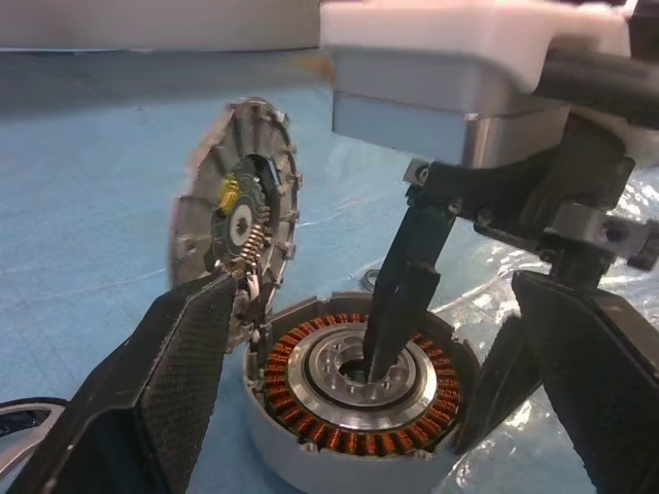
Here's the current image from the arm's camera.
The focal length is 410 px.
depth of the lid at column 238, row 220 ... 13.6 centimetres
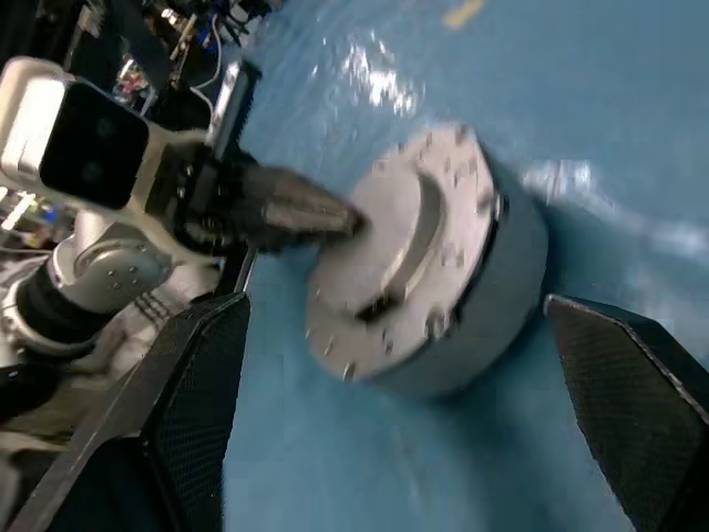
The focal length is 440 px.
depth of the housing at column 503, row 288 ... 12.3 centimetres
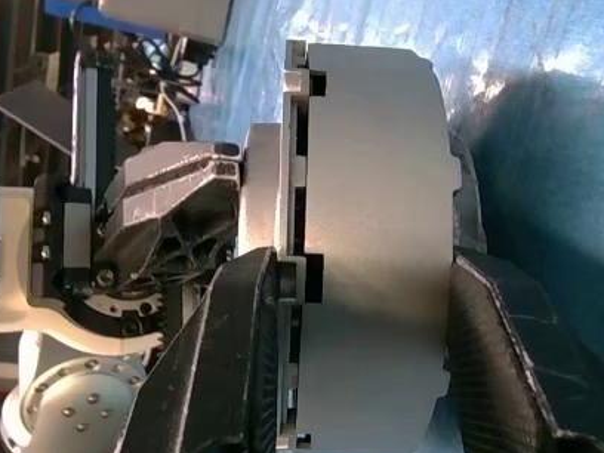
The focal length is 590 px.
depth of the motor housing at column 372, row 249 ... 9.1 centimetres
